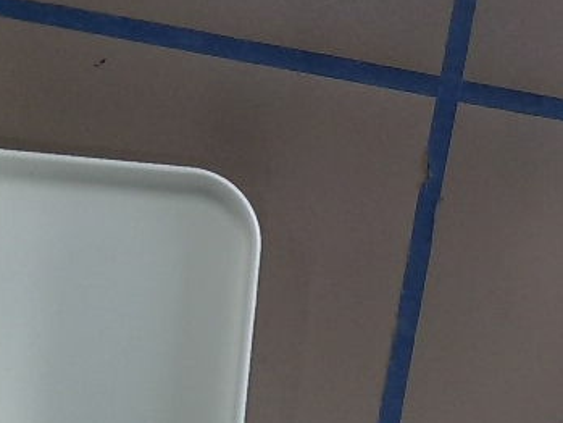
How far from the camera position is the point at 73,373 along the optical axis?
0.347 m

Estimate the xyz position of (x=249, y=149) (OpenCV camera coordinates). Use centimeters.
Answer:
(-1.5, -2.9, 34.8)

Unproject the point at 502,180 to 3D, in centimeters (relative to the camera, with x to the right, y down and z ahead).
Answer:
(10.3, -1.5, 34.3)

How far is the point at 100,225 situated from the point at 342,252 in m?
0.111

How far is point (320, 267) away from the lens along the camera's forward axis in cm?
34.4

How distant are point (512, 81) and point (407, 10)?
59 millimetres

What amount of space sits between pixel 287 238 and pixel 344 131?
0.056 metres

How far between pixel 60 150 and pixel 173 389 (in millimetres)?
121

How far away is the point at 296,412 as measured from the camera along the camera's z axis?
0.342m

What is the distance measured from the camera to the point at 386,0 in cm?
34.8

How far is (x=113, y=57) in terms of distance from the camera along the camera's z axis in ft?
1.157

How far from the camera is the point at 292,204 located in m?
0.346

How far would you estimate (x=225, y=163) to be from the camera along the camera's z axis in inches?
13.70

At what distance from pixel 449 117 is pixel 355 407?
0.142 metres

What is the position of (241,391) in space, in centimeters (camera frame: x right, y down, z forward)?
(-1.8, 8.2, 33.9)

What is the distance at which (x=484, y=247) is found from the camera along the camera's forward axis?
0.342 metres

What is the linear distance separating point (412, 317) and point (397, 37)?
0.427 ft

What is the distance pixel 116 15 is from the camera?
0.353 m
